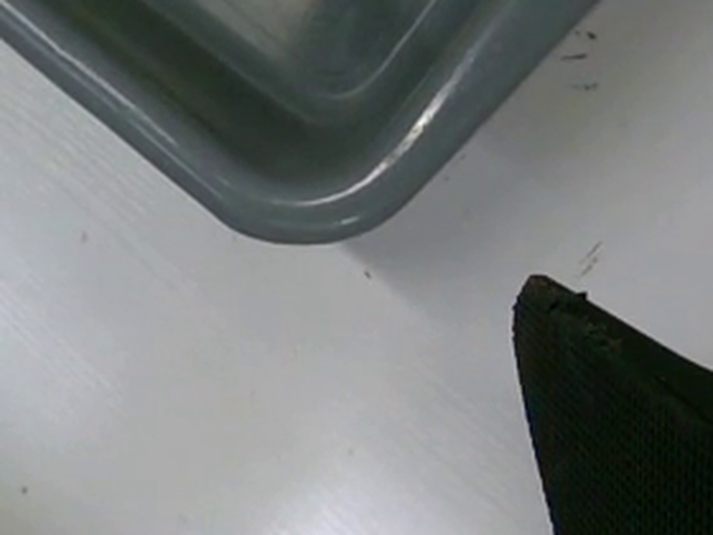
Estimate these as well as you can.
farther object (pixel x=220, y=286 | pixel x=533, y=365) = Pixel x=220, y=286.
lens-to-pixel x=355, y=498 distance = 47.6 centimeters.
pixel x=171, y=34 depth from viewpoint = 43.1 centimeters.
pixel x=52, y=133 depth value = 46.4 centimeters.
